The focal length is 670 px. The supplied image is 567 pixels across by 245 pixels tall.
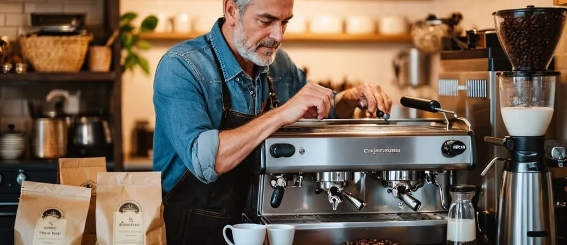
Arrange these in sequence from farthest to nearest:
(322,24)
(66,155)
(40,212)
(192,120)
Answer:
(322,24) → (66,155) → (192,120) → (40,212)

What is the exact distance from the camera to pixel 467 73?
2027 mm

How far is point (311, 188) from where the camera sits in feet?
6.27

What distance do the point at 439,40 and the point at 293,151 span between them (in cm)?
247

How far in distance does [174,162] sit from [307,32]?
241 cm

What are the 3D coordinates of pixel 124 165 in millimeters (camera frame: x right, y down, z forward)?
(-907, 243, 3832)

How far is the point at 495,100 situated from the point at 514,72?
0.50 ft

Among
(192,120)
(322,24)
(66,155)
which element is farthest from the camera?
(322,24)

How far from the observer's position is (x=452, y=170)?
1880 mm

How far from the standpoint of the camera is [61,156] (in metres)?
3.46

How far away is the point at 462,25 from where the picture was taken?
3.82 meters

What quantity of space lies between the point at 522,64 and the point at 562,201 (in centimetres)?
43

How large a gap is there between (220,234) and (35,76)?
1.74 metres

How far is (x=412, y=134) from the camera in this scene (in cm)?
179

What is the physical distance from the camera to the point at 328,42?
15.0 feet

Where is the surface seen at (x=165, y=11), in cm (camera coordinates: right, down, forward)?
(-77, -72, 439)

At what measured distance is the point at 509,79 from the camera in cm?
174

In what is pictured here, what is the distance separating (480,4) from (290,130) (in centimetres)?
200

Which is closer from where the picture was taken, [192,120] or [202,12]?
[192,120]

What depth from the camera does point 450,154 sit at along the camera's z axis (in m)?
1.81

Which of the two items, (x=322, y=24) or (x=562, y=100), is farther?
(x=322, y=24)

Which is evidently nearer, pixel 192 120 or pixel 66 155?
pixel 192 120

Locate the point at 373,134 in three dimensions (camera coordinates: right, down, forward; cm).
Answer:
(24, 3, 178)
